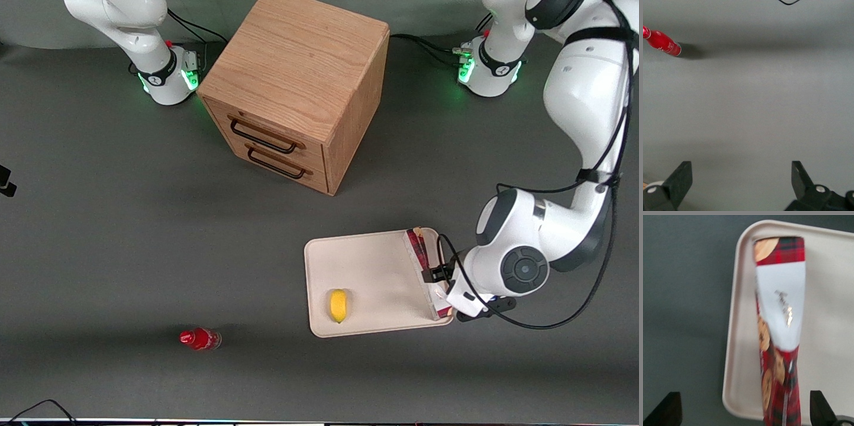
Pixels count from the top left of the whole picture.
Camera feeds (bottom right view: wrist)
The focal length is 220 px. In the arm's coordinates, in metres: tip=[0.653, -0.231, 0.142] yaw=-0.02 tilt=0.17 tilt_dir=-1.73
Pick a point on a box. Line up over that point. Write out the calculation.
Box: pixel (780, 336)
Spot straight below the gripper: (752, 328)
Offset right in the picture ≈ 0.029 m
Offset up in the picture ≈ 0.026 m (measured in the arm's xy plane; from this camera angle, the point appears below the landing spot)
Picture right, in the arm's axes = (cos(yaw), sin(yaw)) = (cos(-0.02), sin(-0.02)) = (1.000, -0.020)
Picture up, in the arm's axes = (-sin(yaw), cos(yaw)) = (0.020, 1.000)
Move = offset right × picture right + offset up × picture up = 0.029 × (1.000, -0.020) + 0.026 × (0.020, 1.000) = (0.030, 0.025) m
Target = tip + move = (0.653, -0.231) + (0.030, 0.025) = (0.683, -0.206) m
Distance to move = √(0.030² + 0.025²) = 0.039 m
Lined up to begin with (within 0.02 m)? 0.039 ≥ 0.02, so no
